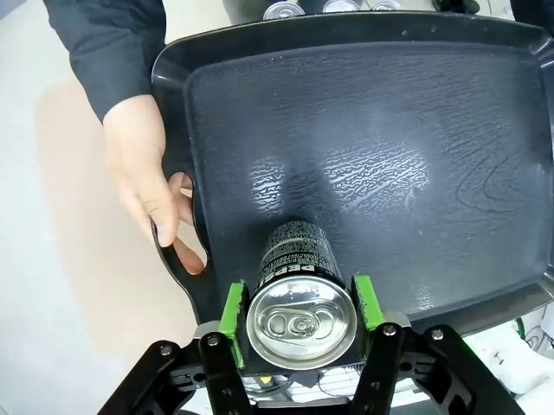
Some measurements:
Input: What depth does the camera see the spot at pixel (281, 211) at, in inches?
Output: ~10.1 inches
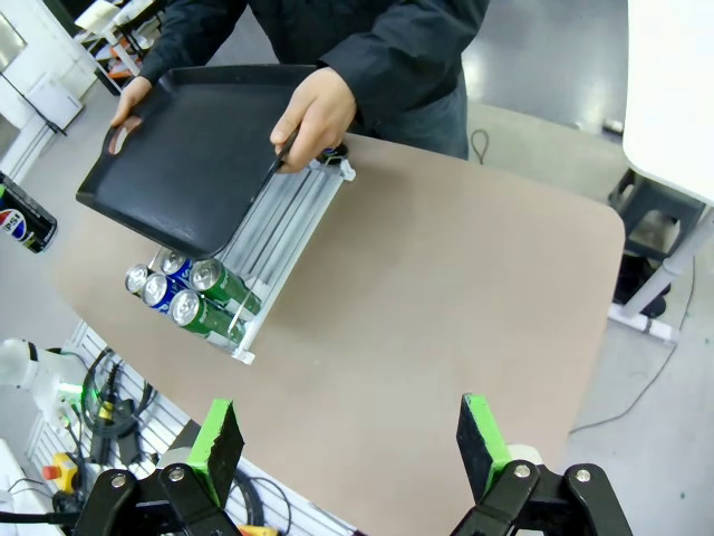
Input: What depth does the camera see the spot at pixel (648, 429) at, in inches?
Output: ~45.4 inches
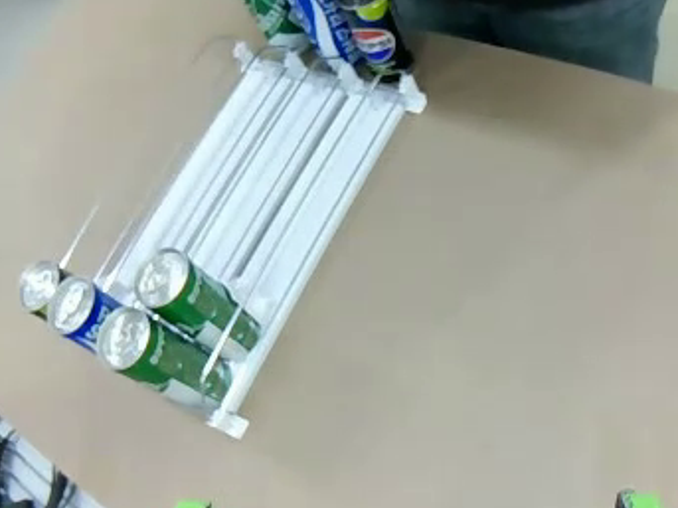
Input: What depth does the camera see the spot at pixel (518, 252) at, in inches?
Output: ~23.8 inches
